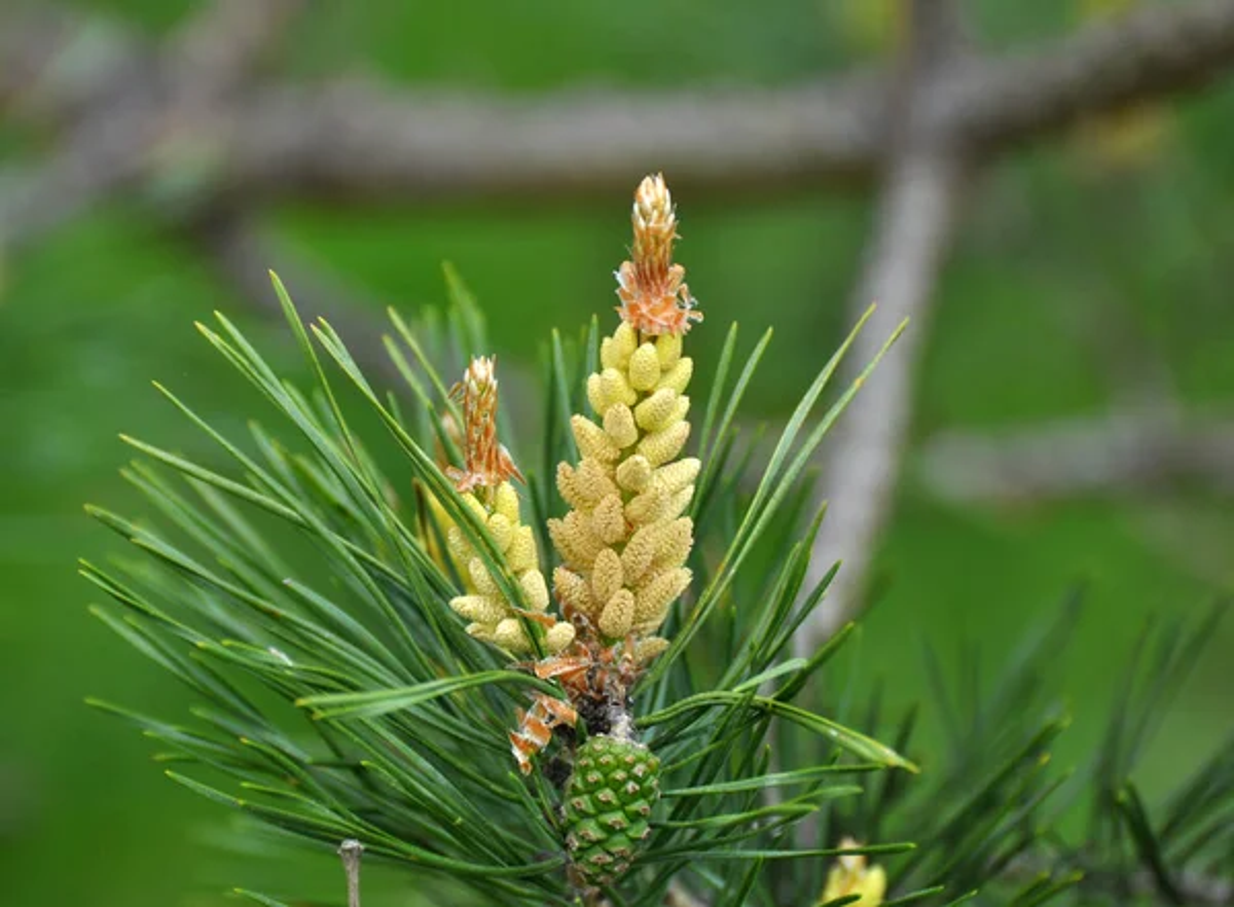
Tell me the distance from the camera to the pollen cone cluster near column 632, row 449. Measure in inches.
8.8 in.
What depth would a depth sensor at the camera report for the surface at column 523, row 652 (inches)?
9.2 in.
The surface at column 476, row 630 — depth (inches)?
9.0 in.
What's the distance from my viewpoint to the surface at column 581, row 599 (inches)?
9.1 in.
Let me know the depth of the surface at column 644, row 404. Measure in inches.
8.6 in.
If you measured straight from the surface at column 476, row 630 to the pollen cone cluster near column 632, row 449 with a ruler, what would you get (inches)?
1.0 in.
